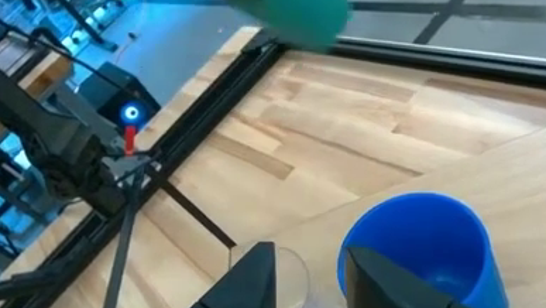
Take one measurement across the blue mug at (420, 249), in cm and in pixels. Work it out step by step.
Real size ~ 8.7 cm
Endpoints: (346, 236), (497, 264)
Size in the image = sqrt((497 - 346)**2 + (264 - 236)**2) = 154 px
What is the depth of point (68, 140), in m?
0.579
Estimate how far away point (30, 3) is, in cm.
386.2
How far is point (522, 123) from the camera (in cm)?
43.9
